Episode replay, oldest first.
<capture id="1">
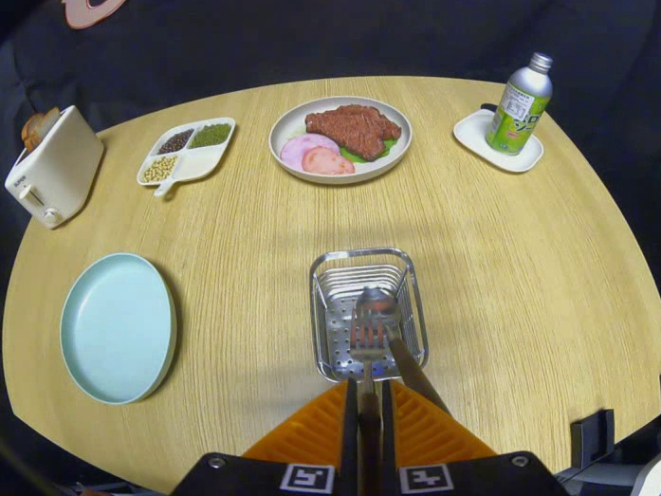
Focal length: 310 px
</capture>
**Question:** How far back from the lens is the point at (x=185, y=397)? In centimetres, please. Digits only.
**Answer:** 27.7

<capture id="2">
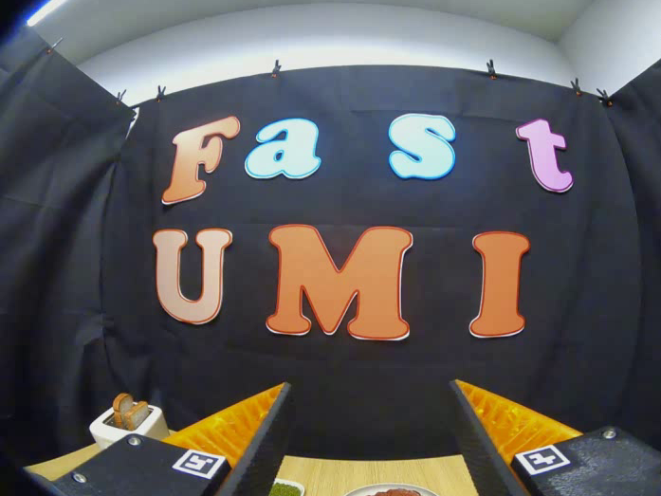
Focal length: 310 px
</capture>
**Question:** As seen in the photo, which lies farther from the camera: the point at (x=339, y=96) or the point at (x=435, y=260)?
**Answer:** point at (x=339, y=96)

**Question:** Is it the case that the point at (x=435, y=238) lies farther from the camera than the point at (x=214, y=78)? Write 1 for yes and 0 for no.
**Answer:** 0

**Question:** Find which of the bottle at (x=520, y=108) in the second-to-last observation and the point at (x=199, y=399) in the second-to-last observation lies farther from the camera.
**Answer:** bottle at (x=520, y=108) in the second-to-last observation

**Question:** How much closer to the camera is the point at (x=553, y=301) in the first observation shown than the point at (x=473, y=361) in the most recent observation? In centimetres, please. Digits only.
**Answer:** 41.3

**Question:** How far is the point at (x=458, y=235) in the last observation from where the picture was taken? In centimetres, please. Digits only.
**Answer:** 74.8

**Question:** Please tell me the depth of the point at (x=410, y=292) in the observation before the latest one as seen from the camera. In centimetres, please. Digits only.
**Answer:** 30.9

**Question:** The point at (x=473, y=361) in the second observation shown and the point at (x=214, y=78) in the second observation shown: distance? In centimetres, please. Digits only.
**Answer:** 143.2

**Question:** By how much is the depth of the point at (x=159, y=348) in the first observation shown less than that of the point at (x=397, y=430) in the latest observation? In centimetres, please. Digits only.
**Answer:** 40.1

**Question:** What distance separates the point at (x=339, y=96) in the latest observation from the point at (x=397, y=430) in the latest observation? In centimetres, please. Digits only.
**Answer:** 113.9

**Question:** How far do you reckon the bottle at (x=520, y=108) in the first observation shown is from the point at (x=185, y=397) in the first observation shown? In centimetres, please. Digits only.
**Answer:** 57.6

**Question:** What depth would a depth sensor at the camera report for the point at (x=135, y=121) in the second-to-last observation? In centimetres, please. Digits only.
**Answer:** 61.0

